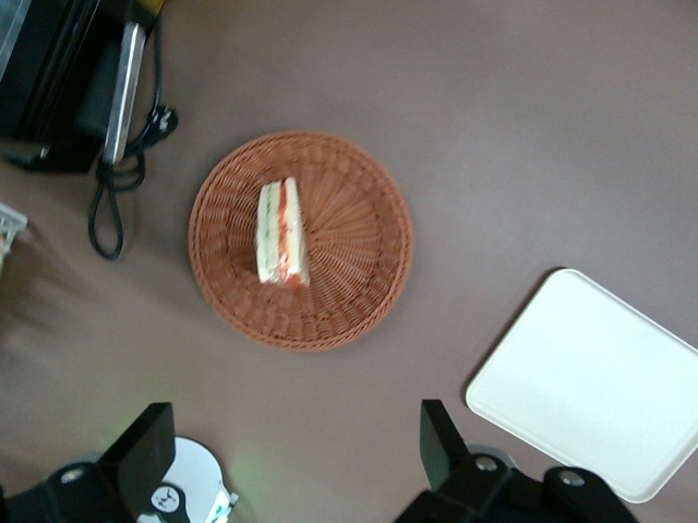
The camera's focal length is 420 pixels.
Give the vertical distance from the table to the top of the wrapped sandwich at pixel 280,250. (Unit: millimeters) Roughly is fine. 126
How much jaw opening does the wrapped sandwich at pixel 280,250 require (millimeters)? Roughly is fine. 56
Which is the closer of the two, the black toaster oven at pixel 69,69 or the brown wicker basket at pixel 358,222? black toaster oven
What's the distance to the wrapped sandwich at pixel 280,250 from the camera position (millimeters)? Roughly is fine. 501
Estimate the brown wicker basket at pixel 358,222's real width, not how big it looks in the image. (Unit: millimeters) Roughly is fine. 293
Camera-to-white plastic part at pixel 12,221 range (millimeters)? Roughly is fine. 591
